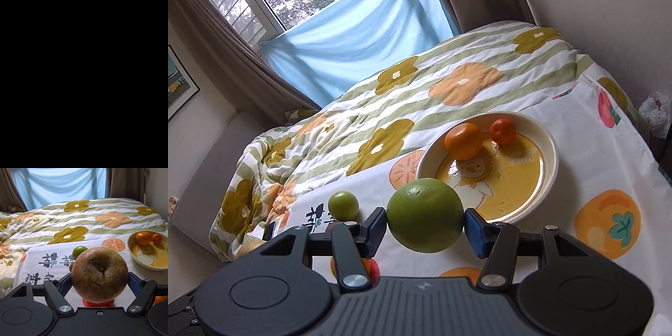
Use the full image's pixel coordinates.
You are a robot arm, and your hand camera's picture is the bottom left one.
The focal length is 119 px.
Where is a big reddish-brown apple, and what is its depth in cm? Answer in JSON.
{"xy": [100, 275], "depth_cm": 12.0}
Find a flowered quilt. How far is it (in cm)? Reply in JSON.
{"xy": [73, 221], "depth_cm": 95.1}
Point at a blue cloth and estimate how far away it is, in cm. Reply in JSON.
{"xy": [59, 180], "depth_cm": 134.9}
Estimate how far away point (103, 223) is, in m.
0.92
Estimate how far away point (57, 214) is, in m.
1.11
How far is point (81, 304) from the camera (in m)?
0.27
